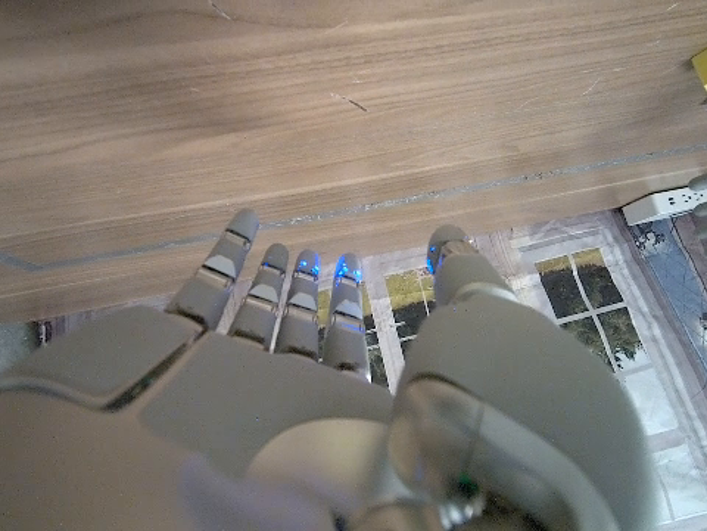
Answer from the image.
Compute the depth of the spot at (x=15, y=25) in camera coordinates.
a: 14 cm
b: 7 cm
c: 26 cm
Answer:
a: 14 cm
If I'm looking through this camera, how far away is the spot at (x=684, y=360)?
a: 28 cm
b: 112 cm
c: 44 cm
d: 70 cm
Answer:
d: 70 cm
Of the spot at (x=520, y=180) and the spot at (x=548, y=74), which one is farther from the camera?
a: the spot at (x=548, y=74)
b: the spot at (x=520, y=180)
Answer:
b: the spot at (x=520, y=180)
What's the distance from my viewpoint to the spot at (x=128, y=123)?
a: 11 cm
b: 21 cm
c: 3 cm
d: 5 cm
Answer:
b: 21 cm
Let me know the depth of the spot at (x=432, y=167).
a: 39 cm
b: 19 cm
Answer:
a: 39 cm
